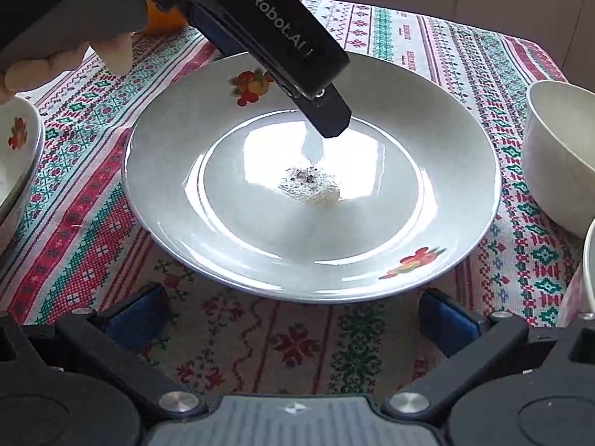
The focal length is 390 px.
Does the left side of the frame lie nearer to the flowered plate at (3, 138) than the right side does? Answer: Yes
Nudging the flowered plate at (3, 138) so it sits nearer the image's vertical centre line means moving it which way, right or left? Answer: Right
